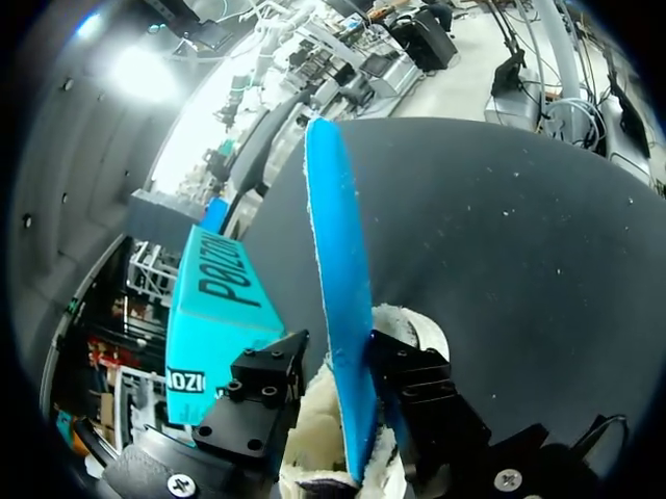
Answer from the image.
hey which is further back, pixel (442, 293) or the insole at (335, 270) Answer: pixel (442, 293)
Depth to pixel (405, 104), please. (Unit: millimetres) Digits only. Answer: 1464
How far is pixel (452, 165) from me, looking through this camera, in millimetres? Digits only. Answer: 191
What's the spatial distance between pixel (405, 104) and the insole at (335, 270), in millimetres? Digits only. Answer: 1956
